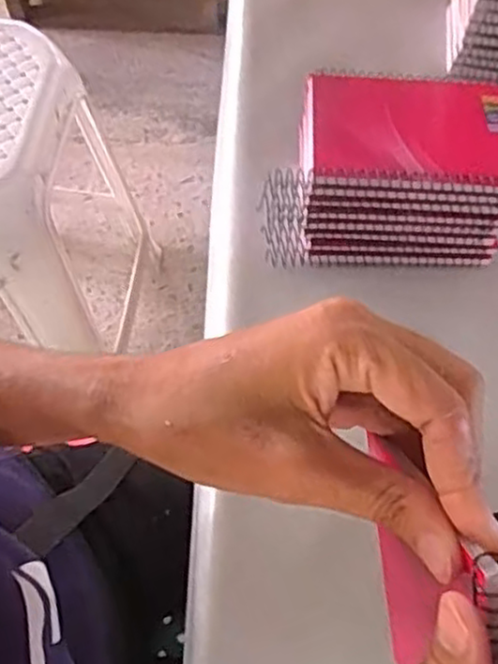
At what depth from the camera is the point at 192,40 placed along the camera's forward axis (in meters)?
1.65

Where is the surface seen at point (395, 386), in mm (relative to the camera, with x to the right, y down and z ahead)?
(44, 16, 211)

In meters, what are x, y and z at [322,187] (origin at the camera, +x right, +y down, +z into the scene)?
(0.044, -0.088, 0.426)

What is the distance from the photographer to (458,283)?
486 mm

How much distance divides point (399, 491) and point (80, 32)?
1.64 meters

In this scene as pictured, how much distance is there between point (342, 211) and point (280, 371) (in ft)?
0.80

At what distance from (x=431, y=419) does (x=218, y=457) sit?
2.70 inches

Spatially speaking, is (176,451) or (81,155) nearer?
(176,451)

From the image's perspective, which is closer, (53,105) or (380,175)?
(380,175)

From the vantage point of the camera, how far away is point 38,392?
0.26 metres

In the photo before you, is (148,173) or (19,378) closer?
(19,378)

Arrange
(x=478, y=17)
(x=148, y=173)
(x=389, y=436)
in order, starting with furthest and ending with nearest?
1. (x=148, y=173)
2. (x=478, y=17)
3. (x=389, y=436)

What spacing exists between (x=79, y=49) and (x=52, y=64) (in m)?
0.77

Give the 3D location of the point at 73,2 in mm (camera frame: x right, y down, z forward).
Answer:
(-391, -738, 1598)

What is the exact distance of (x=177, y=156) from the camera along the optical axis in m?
1.51

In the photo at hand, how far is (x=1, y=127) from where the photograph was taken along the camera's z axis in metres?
0.84

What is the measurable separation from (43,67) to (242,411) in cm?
78.1

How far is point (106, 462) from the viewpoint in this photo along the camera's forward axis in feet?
1.87

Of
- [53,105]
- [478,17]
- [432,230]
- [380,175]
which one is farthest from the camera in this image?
[53,105]

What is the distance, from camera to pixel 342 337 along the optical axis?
0.22m

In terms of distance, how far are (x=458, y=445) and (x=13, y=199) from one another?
2.367ft

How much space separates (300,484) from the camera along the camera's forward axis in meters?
0.22

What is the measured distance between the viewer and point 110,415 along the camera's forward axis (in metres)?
0.24
